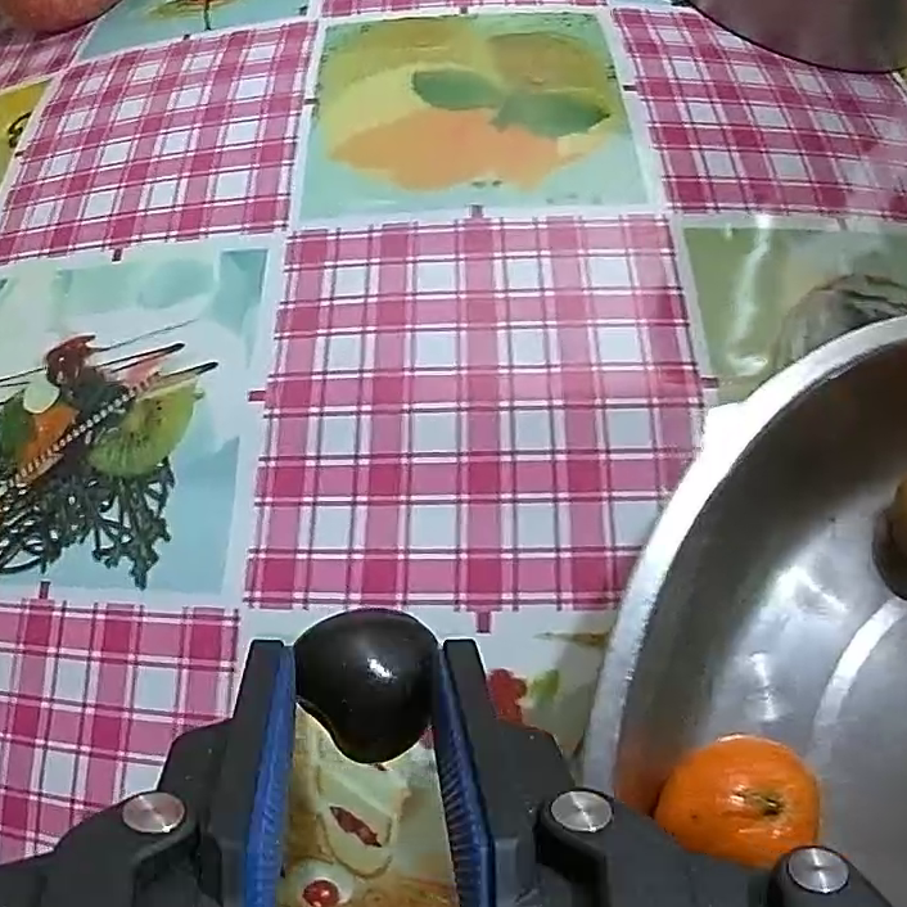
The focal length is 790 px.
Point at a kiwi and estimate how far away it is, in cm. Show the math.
Location: (139, 445)
Endpoints: (104, 474), (193, 389)
Size in pixels = sqrt((193 - 104)^2 + (474 - 389)^2) = 123 px
True size ≈ 3.7 cm
Distance from the camera = focal length * true size / size in pixels = 790 * 3.7 / 123 = 23.8 cm
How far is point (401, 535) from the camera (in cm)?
20.0
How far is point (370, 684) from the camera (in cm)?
12.3
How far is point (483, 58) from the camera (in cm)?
26.8
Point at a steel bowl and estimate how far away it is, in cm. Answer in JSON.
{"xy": [775, 613], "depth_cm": 17.1}
